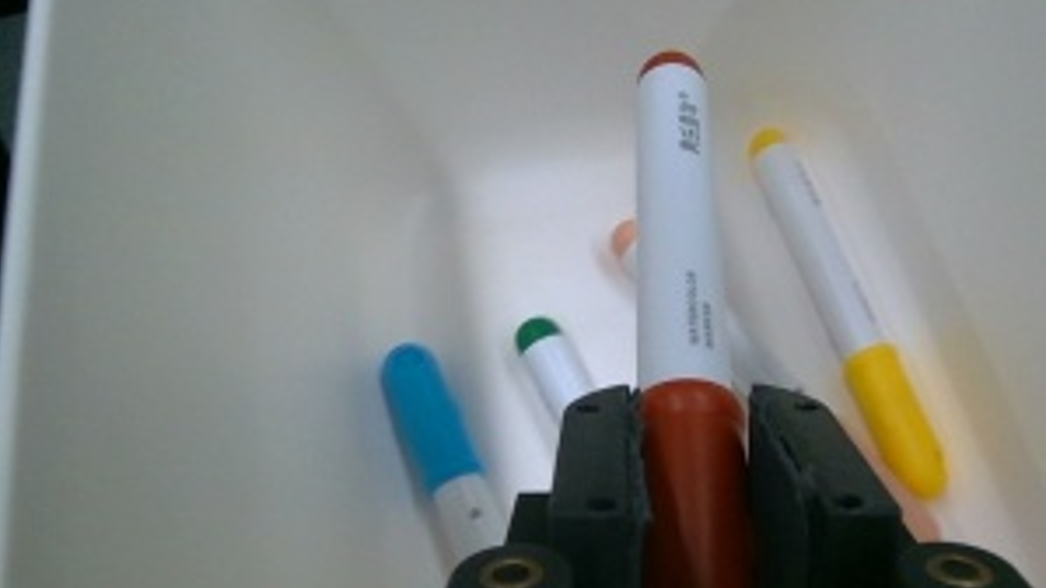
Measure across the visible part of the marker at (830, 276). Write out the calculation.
Physical span ~ 13.1 cm
Opposite edges: (766, 132), (930, 496)
Apparent span = sqrt((930 - 766)**2 + (496 - 132)**2) = 399 px
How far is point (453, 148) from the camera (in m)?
0.25
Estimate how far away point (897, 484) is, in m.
0.22
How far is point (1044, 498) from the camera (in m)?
0.20
